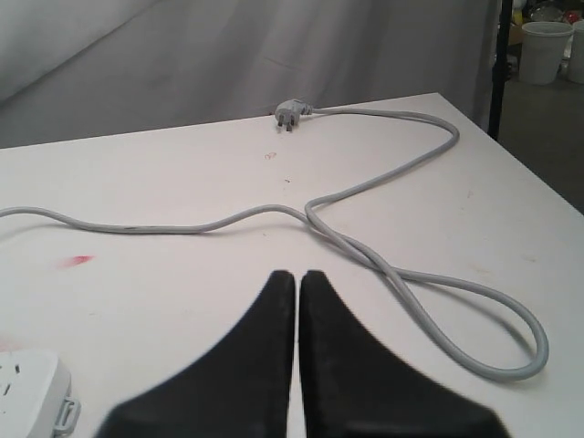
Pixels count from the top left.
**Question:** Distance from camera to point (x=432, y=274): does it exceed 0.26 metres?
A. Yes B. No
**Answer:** A

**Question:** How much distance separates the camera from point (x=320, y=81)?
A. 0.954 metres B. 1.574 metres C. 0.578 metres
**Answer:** A

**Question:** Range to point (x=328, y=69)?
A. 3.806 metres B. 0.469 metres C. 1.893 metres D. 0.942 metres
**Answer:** D

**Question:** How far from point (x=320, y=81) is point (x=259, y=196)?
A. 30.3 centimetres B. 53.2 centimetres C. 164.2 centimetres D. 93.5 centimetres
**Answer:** B

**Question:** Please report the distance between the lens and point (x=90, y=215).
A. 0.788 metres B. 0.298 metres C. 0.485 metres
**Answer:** C

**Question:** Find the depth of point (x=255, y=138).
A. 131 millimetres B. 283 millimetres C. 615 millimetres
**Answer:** C

